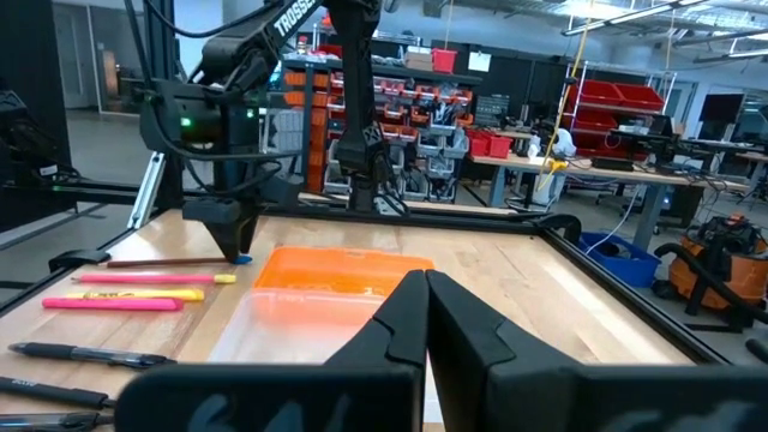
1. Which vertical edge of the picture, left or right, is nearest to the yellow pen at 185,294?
left
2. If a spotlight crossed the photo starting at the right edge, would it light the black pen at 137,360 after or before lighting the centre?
after
